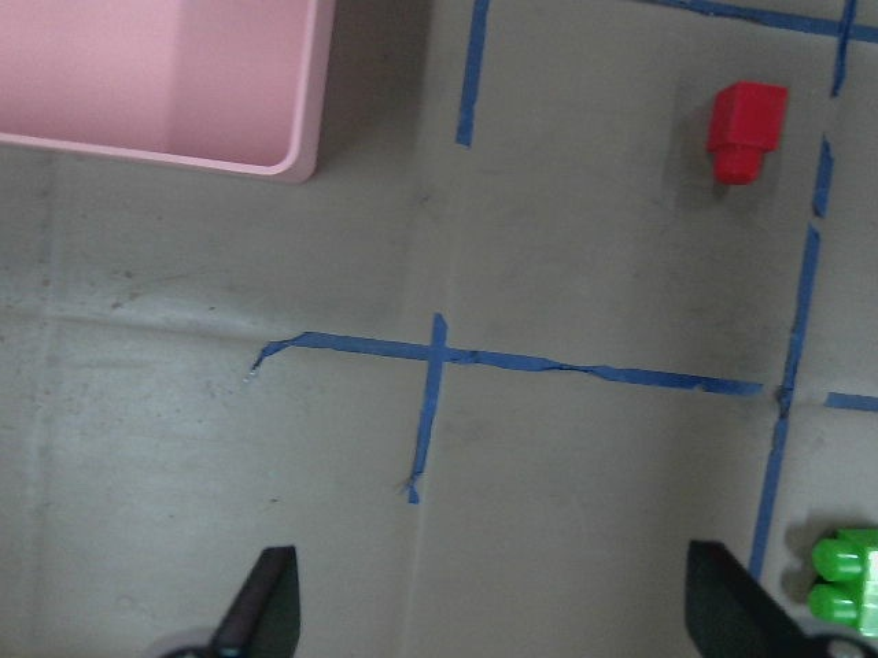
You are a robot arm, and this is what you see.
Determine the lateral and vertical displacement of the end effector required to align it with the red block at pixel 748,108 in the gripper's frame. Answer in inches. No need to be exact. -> 7 inches right and 6 inches up.
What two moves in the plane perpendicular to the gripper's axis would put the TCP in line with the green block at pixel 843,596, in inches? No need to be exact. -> 10 inches right and 6 inches down.
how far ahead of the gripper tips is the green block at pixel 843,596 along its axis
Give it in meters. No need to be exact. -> 0.24 meters.
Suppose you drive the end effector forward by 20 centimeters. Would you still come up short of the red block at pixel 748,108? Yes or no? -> Yes.
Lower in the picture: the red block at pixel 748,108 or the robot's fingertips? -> The robot's fingertips.
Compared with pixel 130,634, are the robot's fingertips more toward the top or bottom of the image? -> Top.
